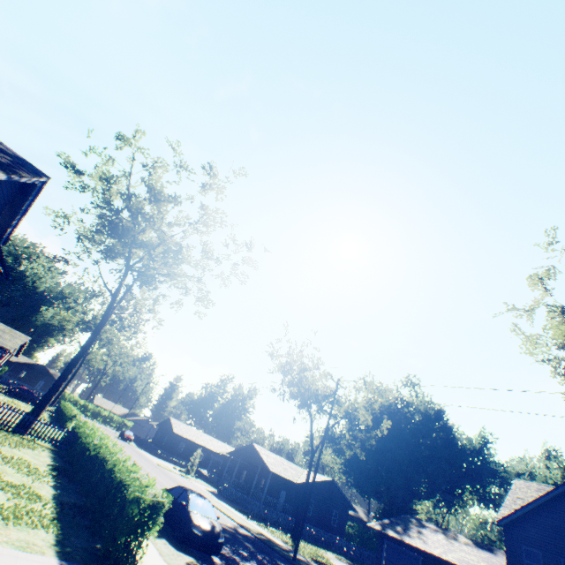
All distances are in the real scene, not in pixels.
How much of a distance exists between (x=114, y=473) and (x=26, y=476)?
154 inches

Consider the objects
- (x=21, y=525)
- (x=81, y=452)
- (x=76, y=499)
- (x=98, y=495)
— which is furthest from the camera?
(x=81, y=452)

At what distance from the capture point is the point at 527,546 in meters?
19.7

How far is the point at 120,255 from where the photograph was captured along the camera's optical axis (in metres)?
29.1

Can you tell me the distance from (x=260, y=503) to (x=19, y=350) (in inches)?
1426

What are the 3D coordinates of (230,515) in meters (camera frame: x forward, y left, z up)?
(23.59, 4.31, -19.43)

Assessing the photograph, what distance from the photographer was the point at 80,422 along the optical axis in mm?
23672

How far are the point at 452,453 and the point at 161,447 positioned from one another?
176 ft

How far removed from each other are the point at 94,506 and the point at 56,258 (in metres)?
23.0

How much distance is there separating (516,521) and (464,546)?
5.82 metres

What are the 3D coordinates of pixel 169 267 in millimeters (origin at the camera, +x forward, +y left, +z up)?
(22797, 9154, 1175)

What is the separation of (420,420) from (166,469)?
44.1 metres

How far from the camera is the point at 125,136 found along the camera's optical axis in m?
23.2

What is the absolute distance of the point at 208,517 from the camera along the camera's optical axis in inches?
499

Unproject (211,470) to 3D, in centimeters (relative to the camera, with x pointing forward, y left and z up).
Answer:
(5678, 1428, -3771)

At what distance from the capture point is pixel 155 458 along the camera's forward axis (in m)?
44.0

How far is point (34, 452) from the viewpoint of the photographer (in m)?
15.8

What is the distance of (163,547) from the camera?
10.3 m

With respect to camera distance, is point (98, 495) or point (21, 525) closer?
point (21, 525)

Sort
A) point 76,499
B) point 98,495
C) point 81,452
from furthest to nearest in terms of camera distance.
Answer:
point 81,452
point 76,499
point 98,495

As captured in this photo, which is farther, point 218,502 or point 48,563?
point 218,502

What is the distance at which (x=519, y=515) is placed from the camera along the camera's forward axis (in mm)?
20641
